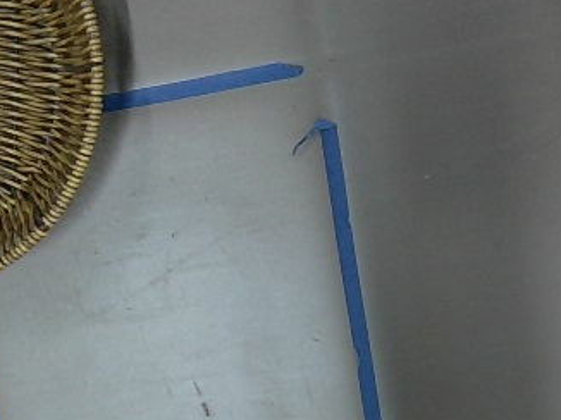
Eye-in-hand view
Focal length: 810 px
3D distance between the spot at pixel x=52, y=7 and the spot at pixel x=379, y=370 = 28.4 centimetres
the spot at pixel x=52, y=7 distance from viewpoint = 45.8 centimetres
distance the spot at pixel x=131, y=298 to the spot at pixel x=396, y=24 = 22.4 centimetres
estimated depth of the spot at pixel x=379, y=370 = 48.7 centimetres
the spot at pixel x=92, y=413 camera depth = 50.0 centimetres
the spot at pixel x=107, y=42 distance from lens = 47.0 centimetres
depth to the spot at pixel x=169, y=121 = 47.3 centimetres
